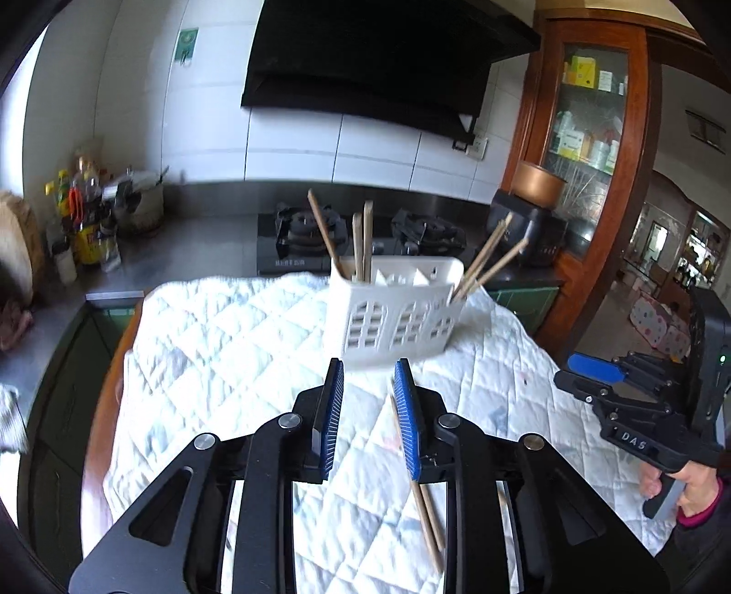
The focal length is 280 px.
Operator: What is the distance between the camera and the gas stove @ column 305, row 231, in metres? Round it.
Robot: 0.76
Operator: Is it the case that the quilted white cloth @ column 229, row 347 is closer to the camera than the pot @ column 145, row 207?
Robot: yes
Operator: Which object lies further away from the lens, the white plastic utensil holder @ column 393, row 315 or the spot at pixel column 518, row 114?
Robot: spot at pixel column 518, row 114
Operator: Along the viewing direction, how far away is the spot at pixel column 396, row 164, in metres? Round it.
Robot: 1.04
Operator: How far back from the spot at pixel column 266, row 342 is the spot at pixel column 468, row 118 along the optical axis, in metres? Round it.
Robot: 0.54
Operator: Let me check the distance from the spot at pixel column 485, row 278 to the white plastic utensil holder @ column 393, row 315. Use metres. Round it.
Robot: 0.13
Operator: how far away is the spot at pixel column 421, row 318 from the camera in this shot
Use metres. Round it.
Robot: 0.37
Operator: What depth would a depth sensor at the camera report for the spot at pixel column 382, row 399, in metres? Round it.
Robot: 0.35
